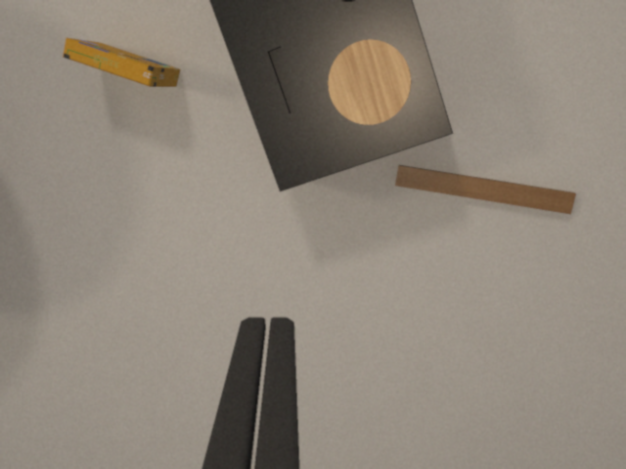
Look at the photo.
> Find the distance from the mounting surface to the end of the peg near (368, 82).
0.5in
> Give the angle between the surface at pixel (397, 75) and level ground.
0 deg
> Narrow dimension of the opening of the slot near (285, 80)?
0.3in
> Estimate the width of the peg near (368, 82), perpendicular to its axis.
1.5in
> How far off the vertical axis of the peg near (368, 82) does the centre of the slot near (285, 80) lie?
1.7in
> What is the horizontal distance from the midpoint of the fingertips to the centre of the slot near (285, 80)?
2.5in
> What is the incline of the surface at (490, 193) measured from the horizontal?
0 deg
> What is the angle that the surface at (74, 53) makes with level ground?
1 deg
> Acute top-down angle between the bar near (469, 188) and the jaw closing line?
8 deg
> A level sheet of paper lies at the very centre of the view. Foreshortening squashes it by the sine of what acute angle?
73 deg
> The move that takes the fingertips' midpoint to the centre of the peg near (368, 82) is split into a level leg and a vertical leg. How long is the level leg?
2.0in
